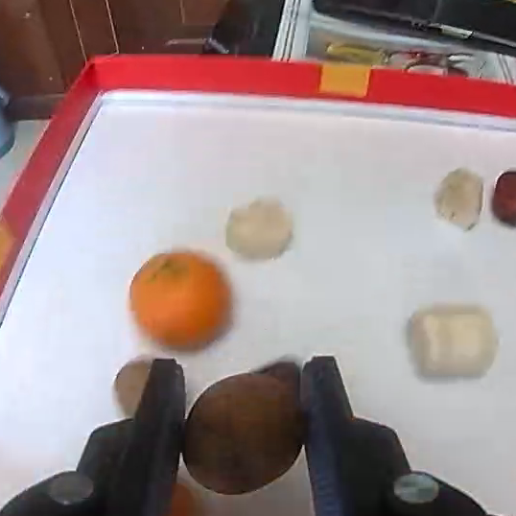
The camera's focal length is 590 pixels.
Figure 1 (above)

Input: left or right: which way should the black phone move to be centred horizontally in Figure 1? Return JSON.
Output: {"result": "left"}
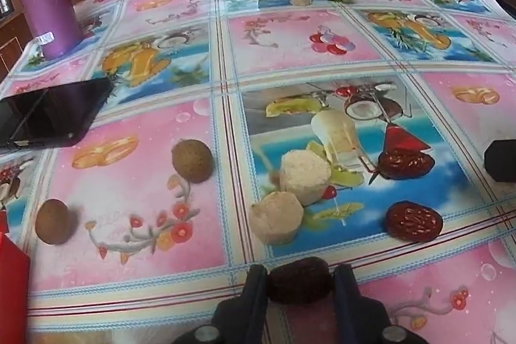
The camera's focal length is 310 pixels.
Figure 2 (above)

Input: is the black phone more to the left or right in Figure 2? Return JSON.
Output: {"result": "left"}
